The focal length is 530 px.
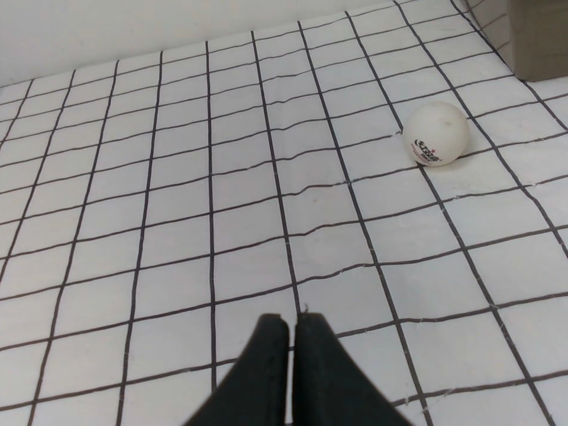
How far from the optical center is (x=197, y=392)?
0.255m

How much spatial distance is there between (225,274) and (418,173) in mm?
138

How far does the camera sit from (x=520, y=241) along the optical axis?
288mm

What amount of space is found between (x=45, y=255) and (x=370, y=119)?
0.244 m

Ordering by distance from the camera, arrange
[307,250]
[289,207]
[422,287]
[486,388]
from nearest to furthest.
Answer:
[486,388], [422,287], [307,250], [289,207]

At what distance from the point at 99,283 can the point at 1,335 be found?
59 mm

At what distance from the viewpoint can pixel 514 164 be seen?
33.1cm

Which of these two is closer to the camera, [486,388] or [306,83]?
[486,388]

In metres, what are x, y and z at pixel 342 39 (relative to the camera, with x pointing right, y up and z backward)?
(0.054, 0.159, -0.495)

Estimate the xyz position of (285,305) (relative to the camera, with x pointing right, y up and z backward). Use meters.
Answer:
(0.001, -0.049, -0.283)

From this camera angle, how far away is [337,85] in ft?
1.435

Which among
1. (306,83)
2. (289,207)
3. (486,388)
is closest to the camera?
(486,388)

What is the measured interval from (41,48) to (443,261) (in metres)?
0.455

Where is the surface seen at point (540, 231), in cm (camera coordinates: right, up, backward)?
(13.8, -1.0, -29.0)

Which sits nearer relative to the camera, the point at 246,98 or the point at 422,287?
the point at 422,287

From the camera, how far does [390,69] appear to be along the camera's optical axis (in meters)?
0.441

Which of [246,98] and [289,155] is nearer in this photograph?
[289,155]

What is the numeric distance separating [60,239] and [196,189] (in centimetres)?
9.6

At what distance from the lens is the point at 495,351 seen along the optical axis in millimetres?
244

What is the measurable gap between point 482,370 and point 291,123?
23.6cm

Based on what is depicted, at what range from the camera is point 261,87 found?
1.504 feet

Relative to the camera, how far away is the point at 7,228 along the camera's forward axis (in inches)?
14.75

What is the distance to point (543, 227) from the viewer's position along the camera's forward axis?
0.292 m
